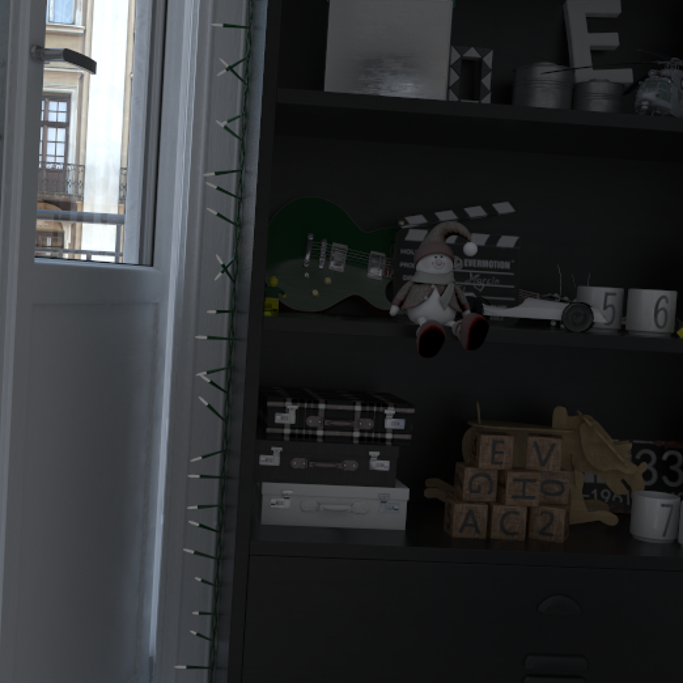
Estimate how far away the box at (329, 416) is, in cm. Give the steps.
Edges: (264, 412), (413, 417)
True span: about 22.6 cm
Span in the image = sqrt((413 - 264)^2 + (417 - 412)^2) = 149 px
Focal length: about 1160 px
Depth = focal length * true span / span in the image = 1160 * 22.6 / 149 = 175.9 cm
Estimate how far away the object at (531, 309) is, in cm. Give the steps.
Edges: (471, 306), (594, 318)
True span: about 18.1 cm
Span in the image = sqrt((594 - 471)^2 + (318 - 306)^2) = 124 px
Depth = focal length * true span / span in the image = 1160 * 18.1 / 124 = 169.3 cm
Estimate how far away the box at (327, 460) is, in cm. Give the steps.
Edges: (258, 460), (397, 466)
True span: about 21.0 cm
Span in the image = sqrt((397 - 258)^2 + (466 - 460)^2) = 139 px
Depth = focal length * true span / span in the image = 1160 * 21.0 / 139 = 175.3 cm
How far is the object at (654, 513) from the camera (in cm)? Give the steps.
Edges: (654, 491), (654, 542)
True span: about 7.7 cm
Span in the image = 542 - 491 = 51 px
Depth = focal length * true span / span in the image = 1160 * 7.7 / 51 = 175.1 cm
